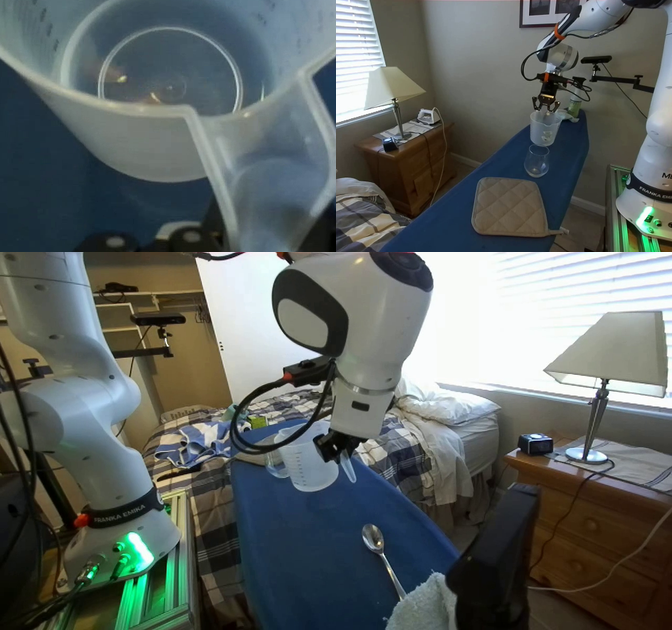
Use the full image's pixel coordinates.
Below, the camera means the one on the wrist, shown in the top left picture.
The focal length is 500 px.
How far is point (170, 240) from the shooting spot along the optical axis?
12.3 cm

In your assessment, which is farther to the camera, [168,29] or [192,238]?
[168,29]

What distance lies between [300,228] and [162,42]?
0.146 m

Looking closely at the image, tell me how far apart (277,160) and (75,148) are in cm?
16.2

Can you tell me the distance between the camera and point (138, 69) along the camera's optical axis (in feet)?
0.850

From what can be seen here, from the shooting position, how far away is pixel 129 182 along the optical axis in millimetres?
282

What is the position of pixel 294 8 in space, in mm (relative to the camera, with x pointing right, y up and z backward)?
(53, 49, -209)

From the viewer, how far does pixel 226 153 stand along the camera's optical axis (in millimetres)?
143

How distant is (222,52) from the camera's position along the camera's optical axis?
0.838ft

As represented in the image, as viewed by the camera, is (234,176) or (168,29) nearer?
(234,176)

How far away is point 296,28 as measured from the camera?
0.210m

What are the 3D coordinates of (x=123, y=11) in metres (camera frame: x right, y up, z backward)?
(-0.022, 0.057, -0.253)

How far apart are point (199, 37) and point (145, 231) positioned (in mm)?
109

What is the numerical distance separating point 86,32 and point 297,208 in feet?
0.486

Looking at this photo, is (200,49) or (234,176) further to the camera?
(200,49)

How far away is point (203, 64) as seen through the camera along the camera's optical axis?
0.845 feet

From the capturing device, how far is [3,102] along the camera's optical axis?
290 millimetres
